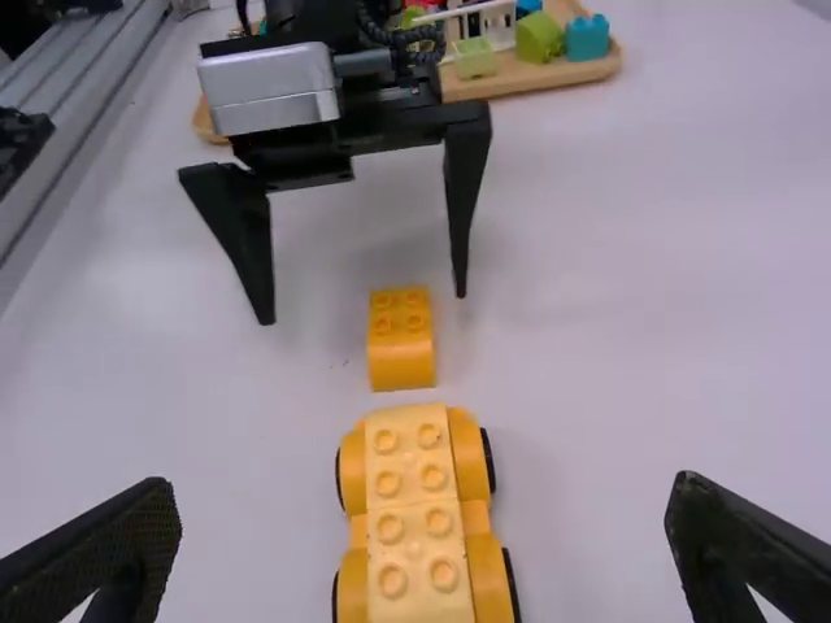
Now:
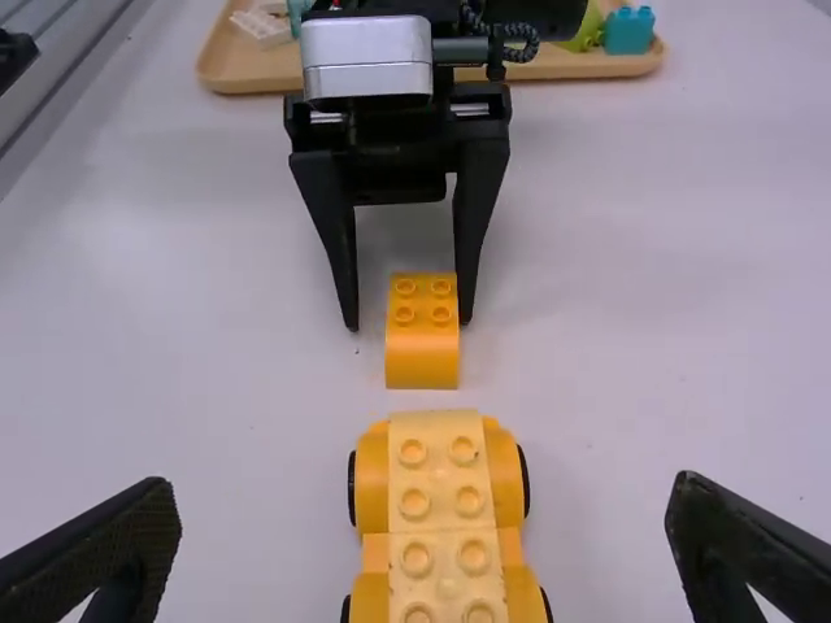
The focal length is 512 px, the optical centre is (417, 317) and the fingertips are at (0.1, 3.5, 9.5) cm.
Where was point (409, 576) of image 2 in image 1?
[383, 543]
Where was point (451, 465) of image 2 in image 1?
[417, 448]
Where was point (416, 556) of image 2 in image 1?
[389, 526]
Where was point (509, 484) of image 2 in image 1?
[473, 463]
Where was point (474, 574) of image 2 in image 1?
[438, 536]
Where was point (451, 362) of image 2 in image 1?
[425, 363]
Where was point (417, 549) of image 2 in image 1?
[389, 520]
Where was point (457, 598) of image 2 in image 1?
[423, 557]
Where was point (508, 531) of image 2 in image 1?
[472, 503]
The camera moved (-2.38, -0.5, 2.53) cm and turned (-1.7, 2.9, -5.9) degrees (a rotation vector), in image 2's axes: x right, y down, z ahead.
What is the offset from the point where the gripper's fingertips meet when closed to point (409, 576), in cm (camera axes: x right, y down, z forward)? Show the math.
Match in image 1: (383, 543)
Lens distortion: small
Without the rotation = (383, 543) rotated by (1.7, -2.9, 5.9) degrees = (335, 520)
Disparity in x = 335 - 409 = -74 px
Pixels from centre = 335 - 417 = -82 px
Depth = (focal length * move right - pixels from centre * move ahead) / disparity = (512 * (-2.38) - (-82) * 2.53) / (-74) = (-1218.56 - (-207.46)) / (-74) = -1011.1 / (-74) = 13.7 cm
Right of the camera = (x - centre x) * depth / focal length = (409 - 417) * 13.7 / 512 = -0.2 cm
Down from the camera = (y - centre y) * depth / focal length = (576 - 317) * 13.7 / 512 = 6.9 cm
Offset = (right, down, depth) - fingertips = (-0.2, 6.9, 13.7) - (0.1, 3.5, 9.5) = (-0.3, 3.4, 4.2) cm
Is that point where the fingertips would close? no
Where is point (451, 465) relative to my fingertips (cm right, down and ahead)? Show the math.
Match in image 1: (417, 448)
Lens distortion: small
Without the rotation = (417, 448) rotated by (1.7, -2.9, 5.9) degrees = (379, 430)
Disparity in x = 379 - 451 = -72 px
Pixels from centre = 379 - 417 = -38 px
Depth = (focal length * move right - pixels from centre * move ahead) / disparity = (512 * (-2.38) - (-38) * 2.53) / (-72) = (-1218.56 - (-96.14)) / (-72) = -1122.42 / (-72) = 15.6 cm
Right of the camera = (x - centre x) * depth / focal length = (451 - 417) * 15.6 / 512 = 1.0 cm
Down from the camera = (y - centre y) * depth / focal length = (465 - 317) * 15.6 / 512 = 4.5 cm
Offset = (right, down, depth) - fingertips = (1.0, 4.5, 15.6) - (0.1, 3.5, 9.5) = (0.9, 1.0, 6.1) cm
Is that point where the fingertips would close? no
